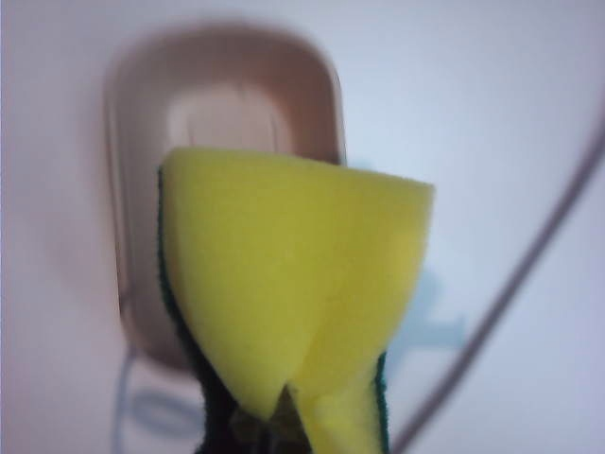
(1) What distance separates the table at (492, 113) from the camera? Use millimetres. Answer in JSON.
Solution: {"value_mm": 270}
(2) Please tell me the depth of the point at (503, 388) as seen from the camera. Use millimetres. Answer in JSON.
Solution: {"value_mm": 261}
(3) How do the point at (246, 331) and the point at (465, 96) compare, which is closer to the camera? Answer in JSON.
Solution: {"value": "point at (246, 331)"}
(4) Estimate how far from the lens the squeezed sponge at (292, 284) is. Use millimetres. Answer in JSON.
Solution: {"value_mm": 101}
